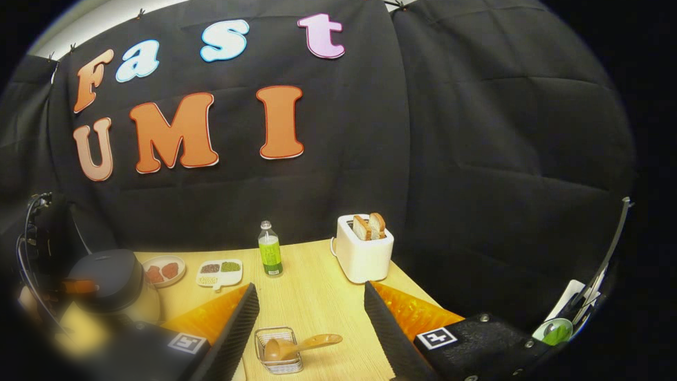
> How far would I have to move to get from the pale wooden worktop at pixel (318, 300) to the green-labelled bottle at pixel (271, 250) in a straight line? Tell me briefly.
About 21.7 cm.
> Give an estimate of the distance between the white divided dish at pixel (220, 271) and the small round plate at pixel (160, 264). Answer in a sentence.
They're about 28.1 cm apart.
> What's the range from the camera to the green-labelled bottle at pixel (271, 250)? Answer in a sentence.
The depth is 60.4 cm.
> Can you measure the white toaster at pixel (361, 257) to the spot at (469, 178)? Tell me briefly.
approx 53.9 cm
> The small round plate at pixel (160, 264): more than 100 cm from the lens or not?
No.
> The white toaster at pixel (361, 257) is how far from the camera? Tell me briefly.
Close to 55.6 cm.
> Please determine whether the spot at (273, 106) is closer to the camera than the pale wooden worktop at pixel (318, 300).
No.
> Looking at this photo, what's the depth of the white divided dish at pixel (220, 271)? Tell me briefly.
Estimated at 61.8 cm.
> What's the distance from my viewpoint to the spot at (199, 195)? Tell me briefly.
Roughly 75.8 cm from the viewpoint.
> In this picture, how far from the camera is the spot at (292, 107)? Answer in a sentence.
It's roughly 79.2 cm from the lens.
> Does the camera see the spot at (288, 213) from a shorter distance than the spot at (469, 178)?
No.
